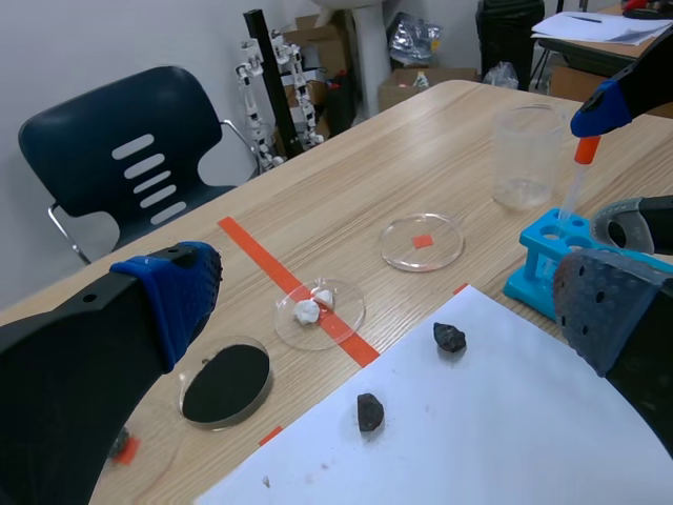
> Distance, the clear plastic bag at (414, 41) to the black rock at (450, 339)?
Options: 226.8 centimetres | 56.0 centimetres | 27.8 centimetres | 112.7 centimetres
226.8 centimetres
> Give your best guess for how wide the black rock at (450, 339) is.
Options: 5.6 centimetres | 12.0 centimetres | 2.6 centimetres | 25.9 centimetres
2.6 centimetres
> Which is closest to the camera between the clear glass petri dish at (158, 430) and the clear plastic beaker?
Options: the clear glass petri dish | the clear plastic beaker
the clear glass petri dish
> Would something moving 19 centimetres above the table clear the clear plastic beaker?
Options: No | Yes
Yes
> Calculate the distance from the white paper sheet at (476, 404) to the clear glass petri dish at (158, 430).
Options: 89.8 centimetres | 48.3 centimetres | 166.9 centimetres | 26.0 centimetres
26.0 centimetres
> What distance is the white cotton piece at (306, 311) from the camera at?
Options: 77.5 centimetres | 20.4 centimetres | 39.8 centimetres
39.8 centimetres
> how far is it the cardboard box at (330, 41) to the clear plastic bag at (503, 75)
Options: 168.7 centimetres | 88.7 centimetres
88.7 centimetres
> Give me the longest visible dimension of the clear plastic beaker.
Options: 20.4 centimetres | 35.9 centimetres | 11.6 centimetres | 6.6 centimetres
11.6 centimetres
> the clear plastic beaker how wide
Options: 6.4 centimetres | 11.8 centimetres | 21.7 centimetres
6.4 centimetres
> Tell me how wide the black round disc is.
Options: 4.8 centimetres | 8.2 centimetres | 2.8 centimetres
8.2 centimetres
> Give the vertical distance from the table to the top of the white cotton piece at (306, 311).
1.6 centimetres.
